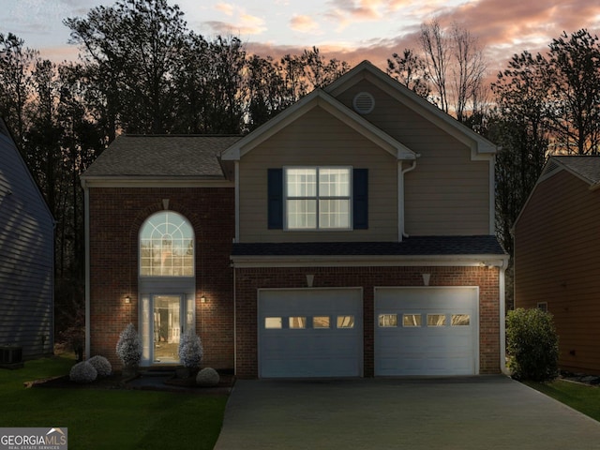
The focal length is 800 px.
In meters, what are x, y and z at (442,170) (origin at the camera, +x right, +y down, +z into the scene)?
(4.00, -1.55, 22.48)

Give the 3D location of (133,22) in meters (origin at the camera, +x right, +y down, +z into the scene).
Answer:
(-8.54, -10.37, 40.97)

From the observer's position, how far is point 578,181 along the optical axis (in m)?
24.7

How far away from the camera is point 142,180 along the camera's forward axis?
2323 centimetres

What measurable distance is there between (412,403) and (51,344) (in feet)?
64.3

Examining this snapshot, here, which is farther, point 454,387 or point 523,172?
point 523,172

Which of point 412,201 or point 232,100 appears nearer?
point 412,201

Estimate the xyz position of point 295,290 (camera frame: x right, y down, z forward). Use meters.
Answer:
(-0.11, 1.72, 21.03)

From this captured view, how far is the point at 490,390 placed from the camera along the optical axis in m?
18.2

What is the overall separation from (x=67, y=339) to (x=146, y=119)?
13.4 metres

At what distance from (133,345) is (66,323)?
15.6m

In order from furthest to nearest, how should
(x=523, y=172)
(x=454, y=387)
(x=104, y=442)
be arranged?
(x=523, y=172) → (x=454, y=387) → (x=104, y=442)

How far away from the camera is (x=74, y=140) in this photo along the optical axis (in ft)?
142

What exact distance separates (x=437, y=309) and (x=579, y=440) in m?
8.52

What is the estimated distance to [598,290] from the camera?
23.2 m

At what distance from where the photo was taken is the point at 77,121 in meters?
43.1

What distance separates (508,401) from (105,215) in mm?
12676

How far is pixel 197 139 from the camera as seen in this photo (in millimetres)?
27516

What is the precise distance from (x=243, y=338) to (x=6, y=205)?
37.2 feet

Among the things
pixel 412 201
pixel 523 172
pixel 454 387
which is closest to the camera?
pixel 454 387

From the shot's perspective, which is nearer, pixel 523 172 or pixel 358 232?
pixel 358 232

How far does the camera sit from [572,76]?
3841cm

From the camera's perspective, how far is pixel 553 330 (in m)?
20.8
